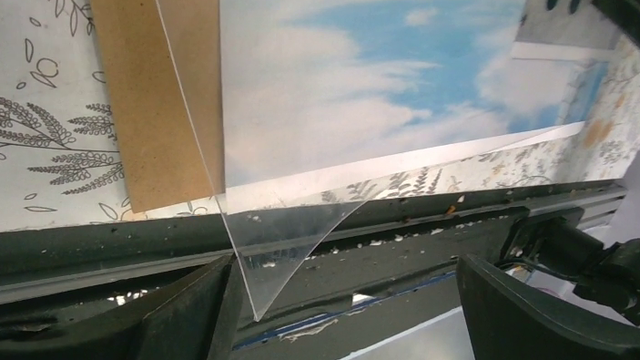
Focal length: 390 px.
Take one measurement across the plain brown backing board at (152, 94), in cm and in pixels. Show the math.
Real span ≈ 4.1 cm
Edge pixels: (109, 96), (220, 92)
Apparent span = √((220 - 109)² + (96 - 92)²) = 111 px
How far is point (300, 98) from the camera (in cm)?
19.0
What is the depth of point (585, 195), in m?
0.58
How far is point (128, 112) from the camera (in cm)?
14.7
